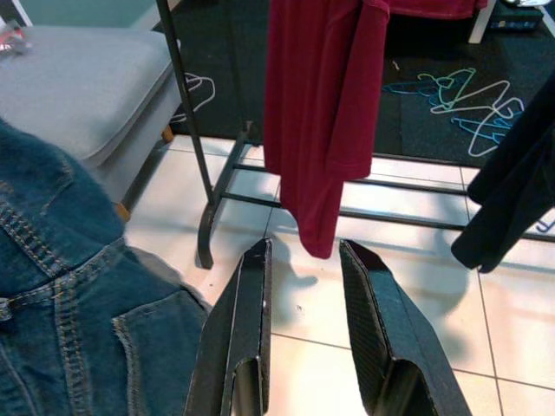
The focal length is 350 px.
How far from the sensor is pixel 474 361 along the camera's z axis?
736 mm

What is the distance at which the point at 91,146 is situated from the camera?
2.354ft

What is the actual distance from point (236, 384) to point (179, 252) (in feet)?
2.945

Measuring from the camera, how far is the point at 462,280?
847 mm

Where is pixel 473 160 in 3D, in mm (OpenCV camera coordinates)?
(603, -142, 1096)

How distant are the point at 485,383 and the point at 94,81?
3.493 ft

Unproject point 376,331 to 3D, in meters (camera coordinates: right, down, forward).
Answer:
(0.020, 0.026, 0.073)

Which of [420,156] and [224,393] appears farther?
[420,156]

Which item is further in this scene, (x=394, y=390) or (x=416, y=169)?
(x=416, y=169)

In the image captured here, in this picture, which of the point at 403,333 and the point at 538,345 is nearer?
the point at 403,333

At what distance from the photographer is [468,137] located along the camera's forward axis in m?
1.167

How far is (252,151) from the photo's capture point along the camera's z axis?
1132 millimetres

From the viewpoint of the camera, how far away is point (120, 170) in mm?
837

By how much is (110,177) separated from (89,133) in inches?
4.73

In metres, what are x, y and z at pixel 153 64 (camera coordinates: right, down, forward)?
(-0.316, -0.359, 0.895)

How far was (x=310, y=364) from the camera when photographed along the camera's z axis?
0.739 meters

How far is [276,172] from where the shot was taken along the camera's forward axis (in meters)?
0.758

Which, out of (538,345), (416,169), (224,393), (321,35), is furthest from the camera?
(416,169)

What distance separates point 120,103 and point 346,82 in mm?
575

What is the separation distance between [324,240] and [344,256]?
0.564 meters

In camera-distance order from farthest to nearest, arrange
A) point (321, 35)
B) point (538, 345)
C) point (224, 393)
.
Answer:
1. point (538, 345)
2. point (321, 35)
3. point (224, 393)

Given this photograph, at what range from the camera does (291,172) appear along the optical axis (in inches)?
25.40

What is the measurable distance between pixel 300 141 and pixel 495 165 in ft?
1.309
